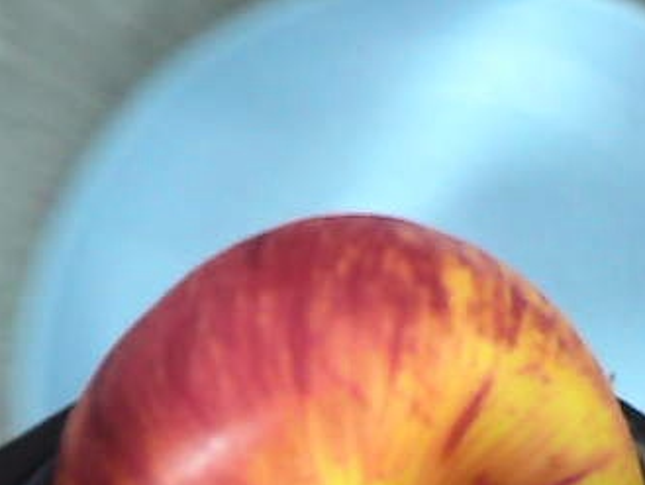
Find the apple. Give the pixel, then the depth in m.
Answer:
(351, 466), 0.087 m

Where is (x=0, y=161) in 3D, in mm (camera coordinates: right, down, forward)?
(-90, -23, 252)

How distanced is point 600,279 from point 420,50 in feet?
0.254

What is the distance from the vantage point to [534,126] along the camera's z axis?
234 mm

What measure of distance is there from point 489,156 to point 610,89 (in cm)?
3.6

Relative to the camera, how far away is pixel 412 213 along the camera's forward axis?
23.6 centimetres

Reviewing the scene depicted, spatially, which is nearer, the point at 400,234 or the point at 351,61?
the point at 400,234

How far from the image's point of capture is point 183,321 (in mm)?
96

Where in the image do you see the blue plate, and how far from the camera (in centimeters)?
(498, 132), 23.5 centimeters

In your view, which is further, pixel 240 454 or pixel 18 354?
pixel 18 354

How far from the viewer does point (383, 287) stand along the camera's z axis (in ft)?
0.305

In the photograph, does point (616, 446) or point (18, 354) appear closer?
point (616, 446)

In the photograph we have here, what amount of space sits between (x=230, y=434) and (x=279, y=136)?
16.2 cm

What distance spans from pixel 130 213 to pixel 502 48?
110 mm

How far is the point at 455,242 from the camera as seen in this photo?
0.103 metres

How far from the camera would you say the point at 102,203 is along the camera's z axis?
238 millimetres

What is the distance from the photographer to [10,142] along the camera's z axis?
0.828 feet

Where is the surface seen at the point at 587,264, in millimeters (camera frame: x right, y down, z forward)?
(69, 6, 229)

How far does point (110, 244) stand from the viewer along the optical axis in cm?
24.3
